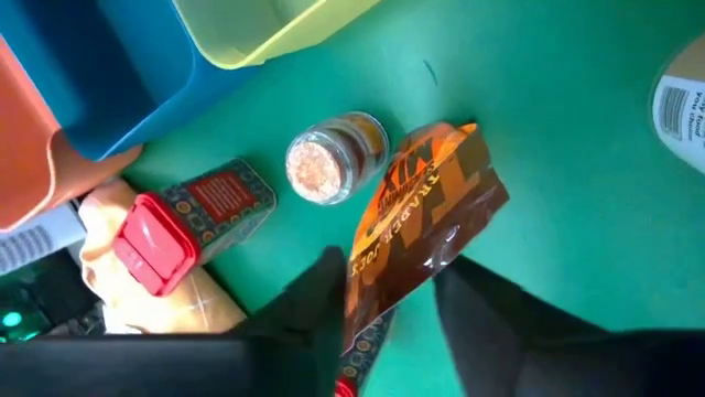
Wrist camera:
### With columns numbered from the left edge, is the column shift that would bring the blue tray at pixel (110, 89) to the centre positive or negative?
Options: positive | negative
positive

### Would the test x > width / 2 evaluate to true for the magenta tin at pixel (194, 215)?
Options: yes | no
no

